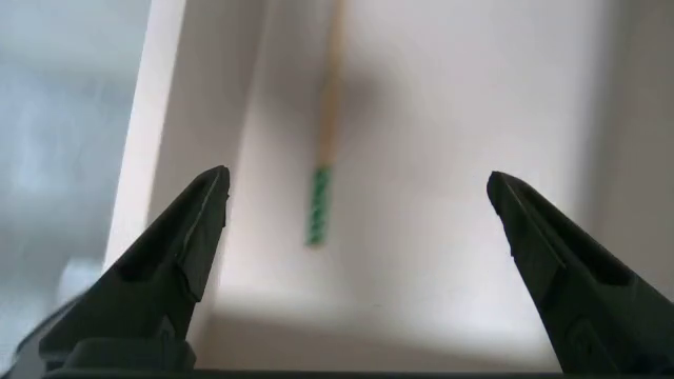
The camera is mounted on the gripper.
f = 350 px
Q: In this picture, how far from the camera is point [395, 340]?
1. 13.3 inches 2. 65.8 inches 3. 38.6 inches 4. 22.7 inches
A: 1
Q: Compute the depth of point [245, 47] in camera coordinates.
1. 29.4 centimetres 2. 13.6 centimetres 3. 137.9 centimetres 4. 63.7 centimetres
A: 1
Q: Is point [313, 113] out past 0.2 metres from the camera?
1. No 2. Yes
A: 2
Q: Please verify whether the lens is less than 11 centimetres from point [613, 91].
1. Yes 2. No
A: 2
